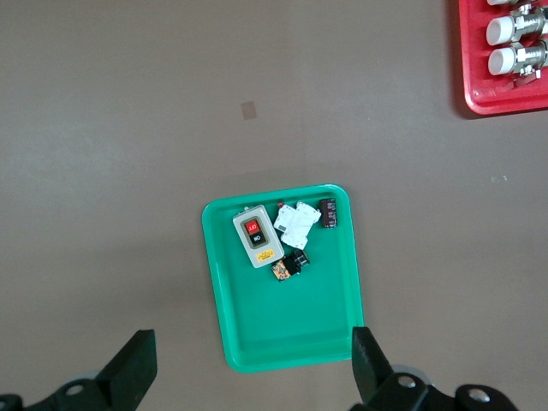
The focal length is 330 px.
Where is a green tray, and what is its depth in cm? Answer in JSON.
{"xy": [295, 321], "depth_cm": 63.7}
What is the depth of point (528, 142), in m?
0.60
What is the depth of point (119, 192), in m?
0.61
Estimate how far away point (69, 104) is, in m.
0.59
